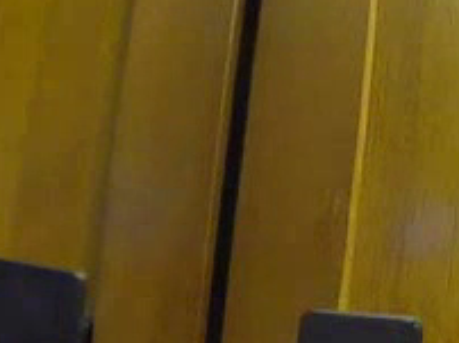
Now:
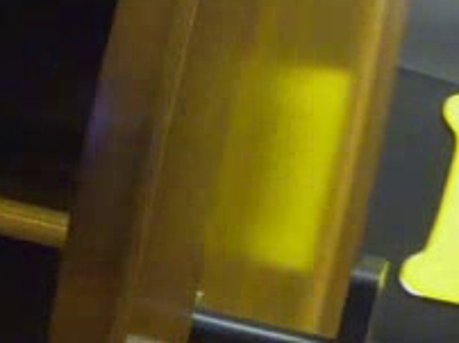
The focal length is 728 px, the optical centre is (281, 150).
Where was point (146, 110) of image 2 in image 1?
moved
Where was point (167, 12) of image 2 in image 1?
moved
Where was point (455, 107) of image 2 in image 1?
out of view
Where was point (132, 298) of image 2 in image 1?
moved
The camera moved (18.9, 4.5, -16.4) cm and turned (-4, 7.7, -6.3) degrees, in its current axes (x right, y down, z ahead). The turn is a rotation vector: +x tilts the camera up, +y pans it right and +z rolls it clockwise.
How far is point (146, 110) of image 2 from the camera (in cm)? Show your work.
In image 1: it moved, so can't triangulate
Depth ≈ 14.2 cm
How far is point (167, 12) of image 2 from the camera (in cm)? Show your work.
In image 1: it moved, so can't triangulate
Depth ≈ 14.4 cm
